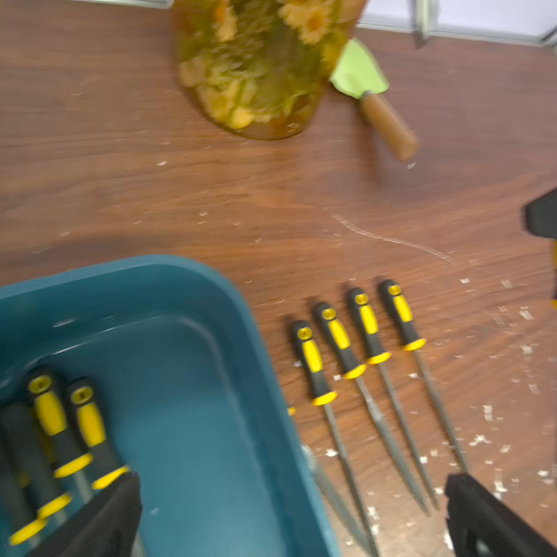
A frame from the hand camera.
The gap from the gripper tips to the dark teal storage box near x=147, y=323 is around 0.165m.
